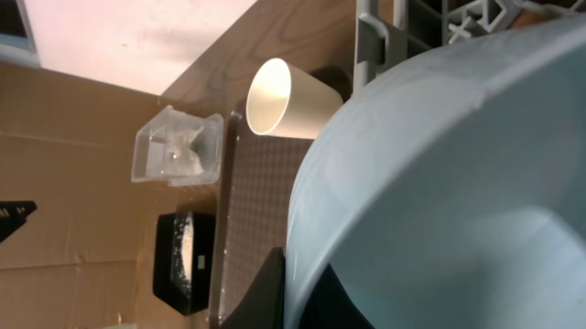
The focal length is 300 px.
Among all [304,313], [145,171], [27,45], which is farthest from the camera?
[27,45]

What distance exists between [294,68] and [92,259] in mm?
1032

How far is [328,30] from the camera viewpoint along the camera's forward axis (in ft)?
1.193

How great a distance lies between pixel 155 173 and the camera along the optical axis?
2.525ft

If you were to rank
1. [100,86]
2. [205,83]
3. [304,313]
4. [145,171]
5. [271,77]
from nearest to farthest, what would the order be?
[304,313]
[271,77]
[205,83]
[145,171]
[100,86]

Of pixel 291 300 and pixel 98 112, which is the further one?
pixel 98 112

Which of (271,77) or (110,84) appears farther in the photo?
(110,84)

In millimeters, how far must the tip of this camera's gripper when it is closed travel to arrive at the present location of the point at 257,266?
348

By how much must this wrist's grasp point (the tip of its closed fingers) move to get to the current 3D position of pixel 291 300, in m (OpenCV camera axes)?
(0.001, -0.004, -0.029)

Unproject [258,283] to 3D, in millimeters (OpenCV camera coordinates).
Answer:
(-8, 29, 71)

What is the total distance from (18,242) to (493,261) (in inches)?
45.84

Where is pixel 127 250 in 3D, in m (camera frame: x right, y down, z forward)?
(-0.565, 0.306, 1.027)

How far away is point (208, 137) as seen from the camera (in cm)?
62.1

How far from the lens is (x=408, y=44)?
202 millimetres

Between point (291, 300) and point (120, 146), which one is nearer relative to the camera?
point (291, 300)

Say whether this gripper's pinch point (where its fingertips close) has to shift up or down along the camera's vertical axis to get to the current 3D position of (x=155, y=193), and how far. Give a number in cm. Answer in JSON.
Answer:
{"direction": "down", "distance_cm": 6.5}

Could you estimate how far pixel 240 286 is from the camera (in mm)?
456

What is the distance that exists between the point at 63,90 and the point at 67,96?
19 millimetres

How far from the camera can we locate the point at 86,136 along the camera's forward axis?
38.18 inches

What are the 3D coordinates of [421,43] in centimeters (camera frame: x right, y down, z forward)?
(9.3, -8.5, 20.9)

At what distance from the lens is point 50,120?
0.918m

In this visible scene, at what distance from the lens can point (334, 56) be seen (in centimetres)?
34.8

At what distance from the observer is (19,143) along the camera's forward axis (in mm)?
872

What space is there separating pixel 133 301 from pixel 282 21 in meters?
1.051

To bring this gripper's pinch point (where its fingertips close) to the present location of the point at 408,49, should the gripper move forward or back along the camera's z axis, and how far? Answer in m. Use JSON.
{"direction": "forward", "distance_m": 0.107}

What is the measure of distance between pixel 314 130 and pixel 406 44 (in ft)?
0.410
